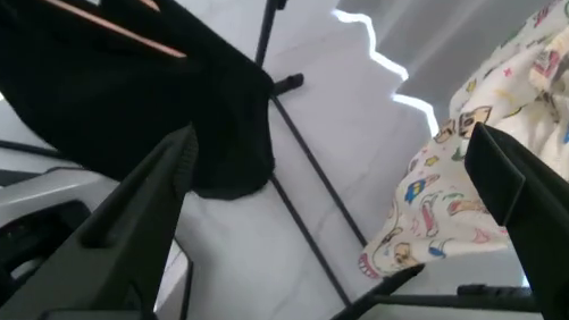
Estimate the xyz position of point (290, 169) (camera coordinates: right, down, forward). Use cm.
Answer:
(2.0, 3.0, 115.8)

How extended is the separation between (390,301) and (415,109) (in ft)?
2.210

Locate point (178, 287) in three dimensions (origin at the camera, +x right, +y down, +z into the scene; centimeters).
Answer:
(-21.4, 26.0, 76.4)

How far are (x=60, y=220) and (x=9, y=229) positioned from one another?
8.8 centimetres

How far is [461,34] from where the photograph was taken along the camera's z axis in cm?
108.6

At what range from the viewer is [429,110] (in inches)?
50.55

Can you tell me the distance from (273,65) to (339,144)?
35.9 cm

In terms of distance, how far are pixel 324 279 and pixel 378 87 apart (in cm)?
68.7

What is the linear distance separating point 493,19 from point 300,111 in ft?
2.091

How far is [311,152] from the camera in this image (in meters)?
1.184

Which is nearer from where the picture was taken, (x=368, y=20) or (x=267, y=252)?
(x=267, y=252)

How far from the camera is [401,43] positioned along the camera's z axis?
1.322 meters

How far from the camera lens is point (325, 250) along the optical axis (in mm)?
1098

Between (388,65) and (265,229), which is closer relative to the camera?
(265,229)

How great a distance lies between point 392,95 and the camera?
1.289 m

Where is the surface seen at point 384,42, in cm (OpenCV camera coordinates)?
(37.8, -44.3, 133.8)

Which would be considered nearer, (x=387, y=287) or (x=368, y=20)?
(x=387, y=287)

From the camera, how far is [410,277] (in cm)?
109.9

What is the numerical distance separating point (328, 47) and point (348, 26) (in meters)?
0.125

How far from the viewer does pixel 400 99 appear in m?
1.290

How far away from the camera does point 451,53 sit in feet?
3.807
